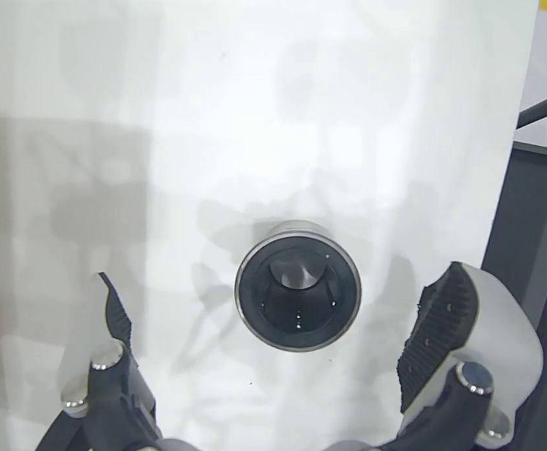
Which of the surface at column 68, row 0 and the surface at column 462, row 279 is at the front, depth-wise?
surface at column 462, row 279
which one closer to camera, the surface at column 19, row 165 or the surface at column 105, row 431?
surface at column 105, row 431
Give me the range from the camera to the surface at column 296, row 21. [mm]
177
